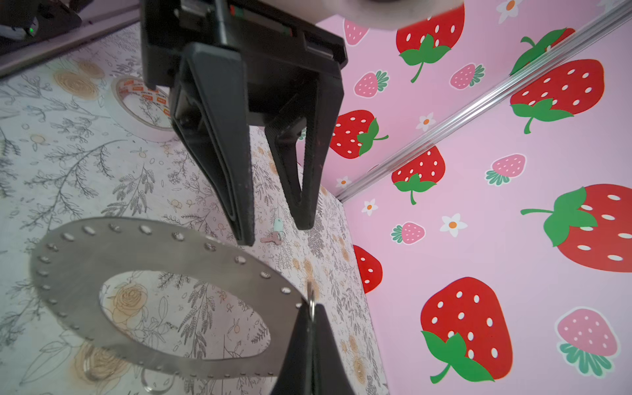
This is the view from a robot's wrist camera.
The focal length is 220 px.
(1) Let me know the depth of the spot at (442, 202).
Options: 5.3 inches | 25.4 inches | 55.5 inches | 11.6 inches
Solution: 25.4 inches
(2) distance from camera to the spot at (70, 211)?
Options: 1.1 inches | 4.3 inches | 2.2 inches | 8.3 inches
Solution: 8.3 inches
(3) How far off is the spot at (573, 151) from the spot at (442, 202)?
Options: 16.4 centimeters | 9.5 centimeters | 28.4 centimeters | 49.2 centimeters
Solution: 28.4 centimeters
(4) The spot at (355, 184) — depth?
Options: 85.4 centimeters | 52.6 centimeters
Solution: 85.4 centimeters
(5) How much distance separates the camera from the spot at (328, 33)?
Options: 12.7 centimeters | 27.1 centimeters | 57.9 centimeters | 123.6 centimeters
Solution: 12.7 centimeters
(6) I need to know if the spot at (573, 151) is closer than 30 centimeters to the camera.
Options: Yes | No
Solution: No
